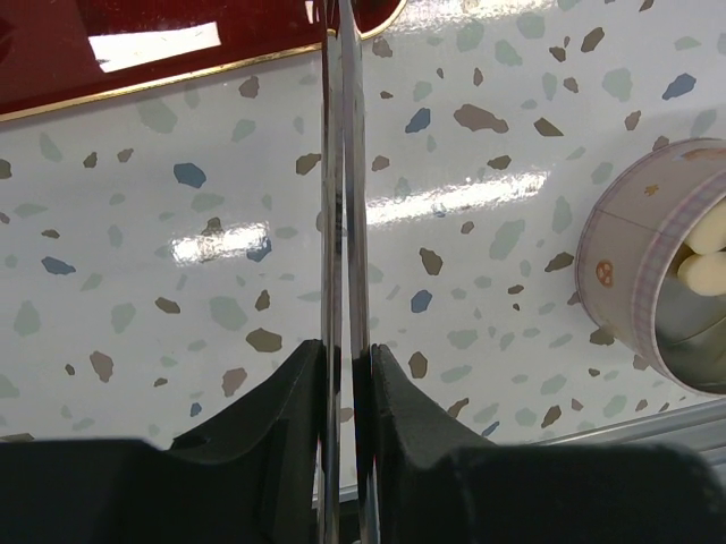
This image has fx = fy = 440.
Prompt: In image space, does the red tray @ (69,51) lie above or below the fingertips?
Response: above

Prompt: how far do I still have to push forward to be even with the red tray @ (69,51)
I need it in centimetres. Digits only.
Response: 12.4

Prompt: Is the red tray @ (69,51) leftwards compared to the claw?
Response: yes

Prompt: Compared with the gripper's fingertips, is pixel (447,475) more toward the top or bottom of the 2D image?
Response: bottom

